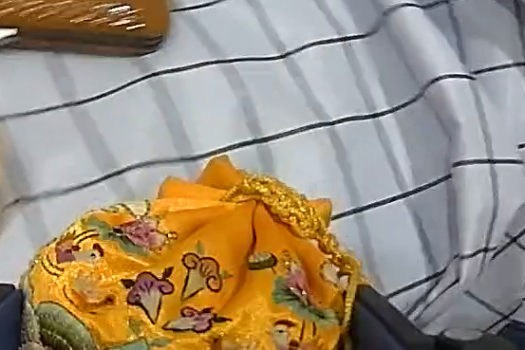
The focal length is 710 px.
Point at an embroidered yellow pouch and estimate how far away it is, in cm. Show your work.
Location: (185, 322)
Edge pixels: (23, 317), (350, 338)
Apparent size = √((350 - 23)² + (338 - 317)²) = 328 px
Physical size ≈ 6.2 cm
Distance = focal length · physical size / apparent size = 710 · 6.2 / 328 = 13.4 cm
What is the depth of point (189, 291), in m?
0.130
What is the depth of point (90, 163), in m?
0.265
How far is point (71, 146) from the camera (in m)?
0.269
